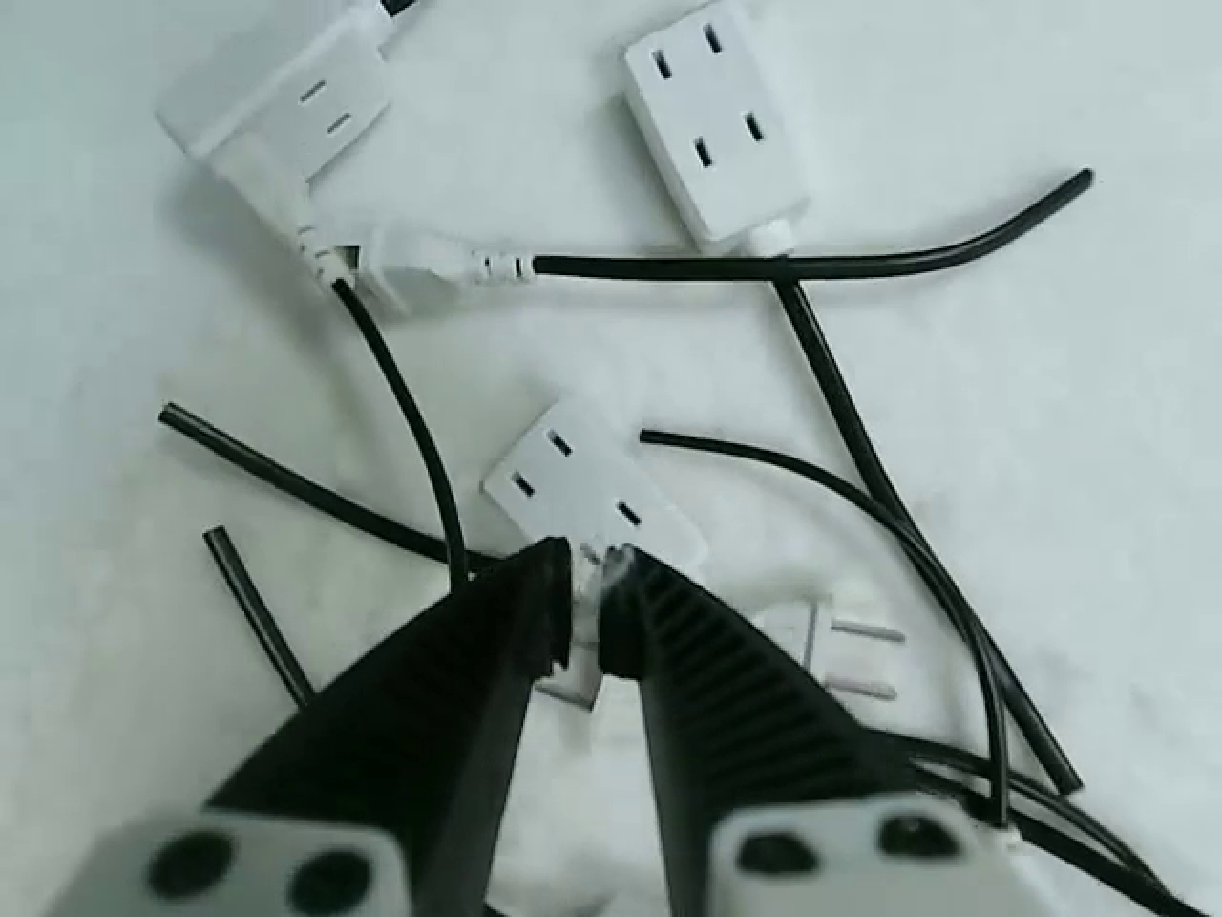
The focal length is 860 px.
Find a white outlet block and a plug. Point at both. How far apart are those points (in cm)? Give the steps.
White outlet block: pixel (566, 482), depth ~ 18.9 cm
Plug: pixel (701, 104), depth ~ 18.9 cm
Gap across the image ~ 8.8 cm
Depth gap = 18.9 - 18.9 = 0.0 cm
Total distance = sqrt(gap across the image**2 + depth gap**2) = sqrt(8.8**2 + 0.0**2) = 8.8 cm
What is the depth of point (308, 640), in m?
0.218
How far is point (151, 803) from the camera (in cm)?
22.3
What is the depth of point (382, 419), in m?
0.218
